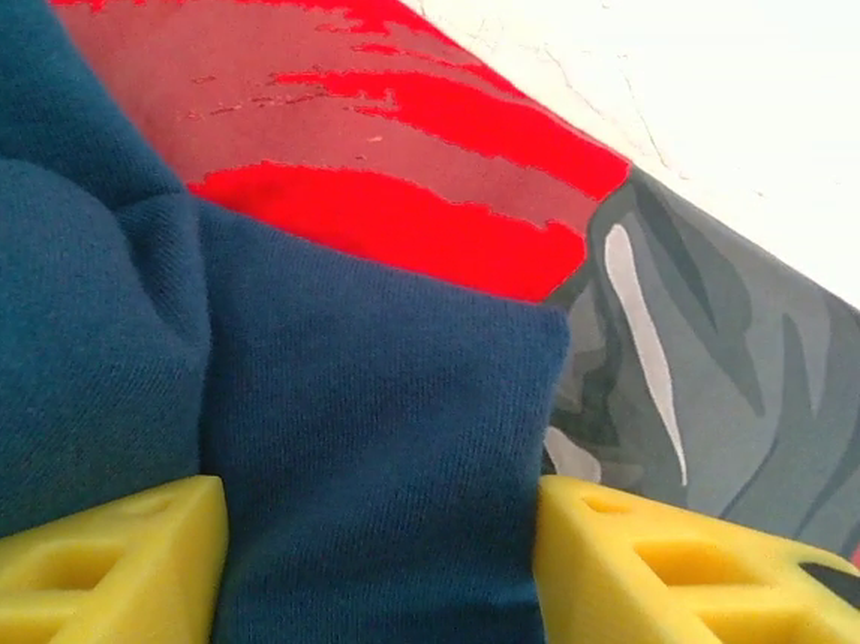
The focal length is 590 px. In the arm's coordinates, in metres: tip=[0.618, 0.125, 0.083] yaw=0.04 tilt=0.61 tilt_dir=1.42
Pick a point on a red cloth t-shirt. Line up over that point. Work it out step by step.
Red cloth t-shirt: pixel (351, 150)
Where the gripper would land: (376, 509)
Offset right in the image: about -0.004 m
Offset up in the image: about 0.062 m
Image right, in the arm's axes = (cos(yaw), sin(yaw)) = (cos(0.04), sin(0.04)) = (0.999, 0.040)
Image up, in the arm's axes = (-sin(yaw), cos(yaw)) = (-0.040, 0.999)
Move = offset right * image right + offset up * image up = -0.004 * (0.999, 0.040) + 0.062 * (-0.040, 0.999) = (-0.006, 0.062) m
Goal = tip + move = (0.618, 0.125) + (-0.006, 0.062) = (0.612, 0.187) m
Length of the move = sqrt((-0.006)^2 + 0.062^2) = 0.062 m
Already lined up (within 0.02 m)? 0.062 >= 0.02, so no
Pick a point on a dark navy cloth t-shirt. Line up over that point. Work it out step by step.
Dark navy cloth t-shirt: pixel (81, 300)
Where the gripper would land: (376, 509)
Offset right in the image: about -0.040 m
Offset up in the image: about 0.031 m
Image right, in the arm's axes = (cos(yaw), sin(yaw)) = (cos(0.04), sin(0.04)) = (0.999, 0.040)
Image up, in the arm's axes = (-sin(yaw), cos(yaw)) = (-0.040, 0.999)
Move = offset right * image right + offset up * image up = -0.040 * (0.999, 0.040) + 0.031 * (-0.040, 0.999) = (-0.041, 0.029) m
Goal = tip + move = (0.618, 0.125) + (-0.041, 0.029) = (0.577, 0.154) m
Length of the move = sqrt((-0.041)^2 + 0.029^2) = 0.050 m
Already lined up (within 0.02 m)? 0.050 >= 0.02, so no
